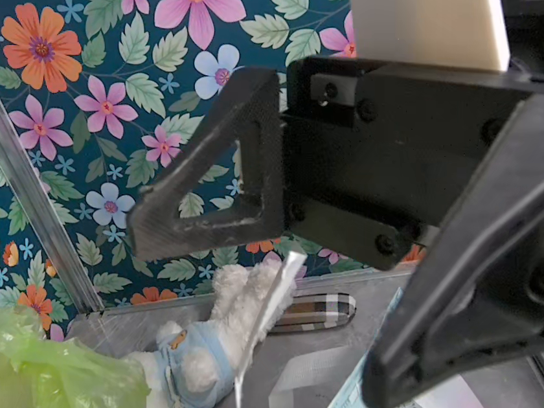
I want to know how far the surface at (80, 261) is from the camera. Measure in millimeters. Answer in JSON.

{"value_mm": 830}

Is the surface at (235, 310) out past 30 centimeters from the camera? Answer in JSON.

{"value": true}

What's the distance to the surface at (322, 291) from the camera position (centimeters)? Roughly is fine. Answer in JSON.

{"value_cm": 75}

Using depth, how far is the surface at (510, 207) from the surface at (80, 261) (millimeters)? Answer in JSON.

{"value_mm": 856}

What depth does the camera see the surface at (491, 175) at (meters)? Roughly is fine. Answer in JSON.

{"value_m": 0.10}

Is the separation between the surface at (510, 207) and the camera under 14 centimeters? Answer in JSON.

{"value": true}

